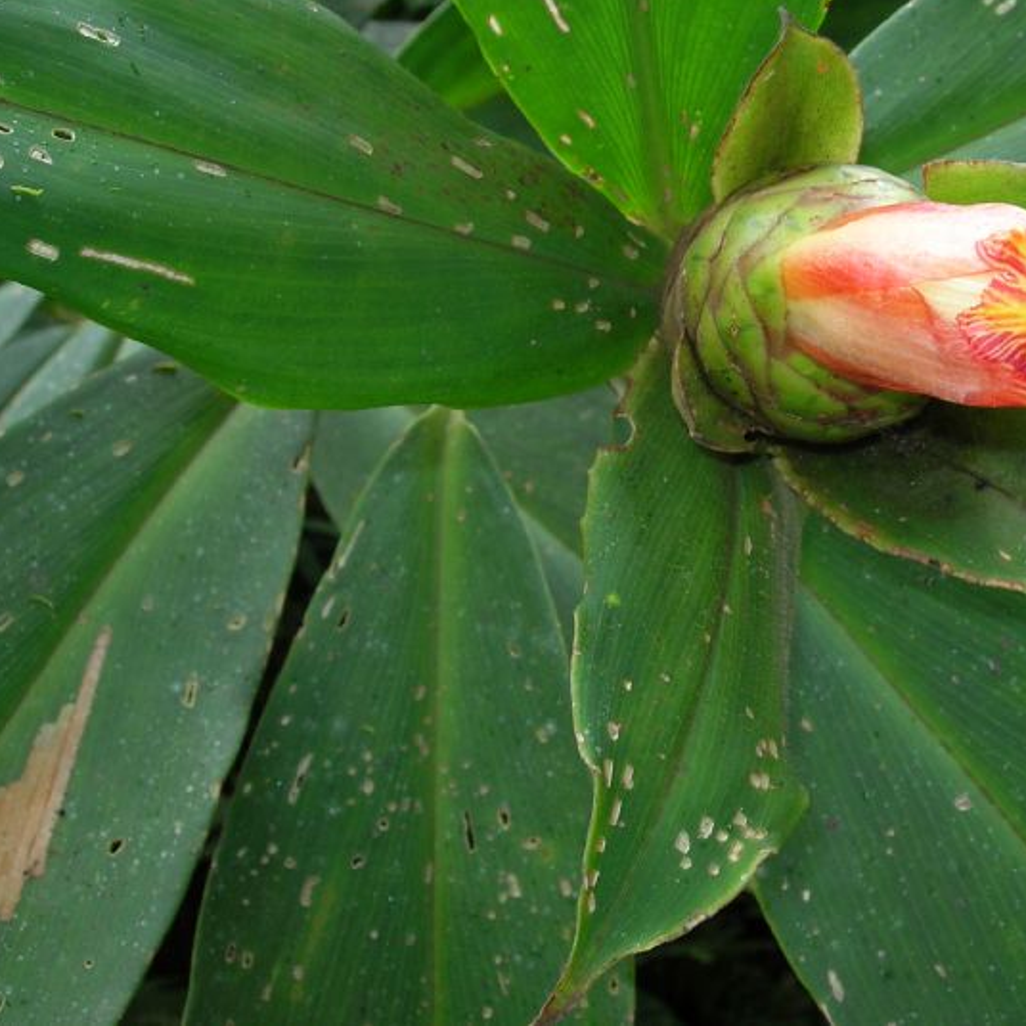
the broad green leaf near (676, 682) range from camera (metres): 0.39
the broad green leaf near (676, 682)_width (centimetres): 4
